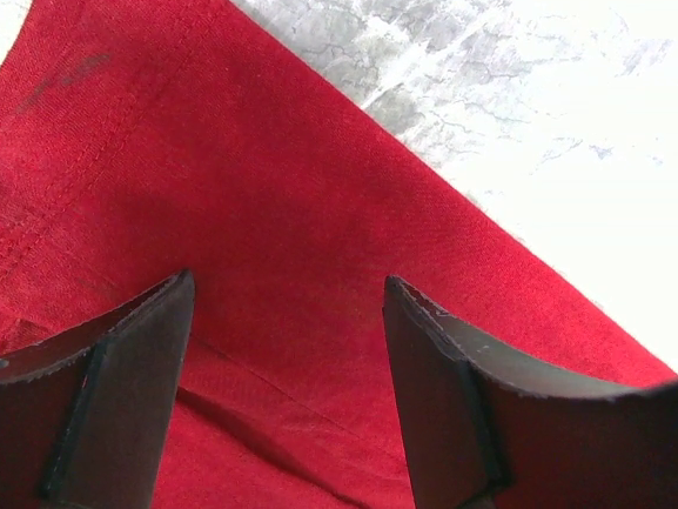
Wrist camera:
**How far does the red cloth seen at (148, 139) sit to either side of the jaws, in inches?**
Left 1.6 in

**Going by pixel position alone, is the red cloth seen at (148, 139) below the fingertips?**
No

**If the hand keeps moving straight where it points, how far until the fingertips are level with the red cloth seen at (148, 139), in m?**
0.023 m

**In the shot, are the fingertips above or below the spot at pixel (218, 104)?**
Below

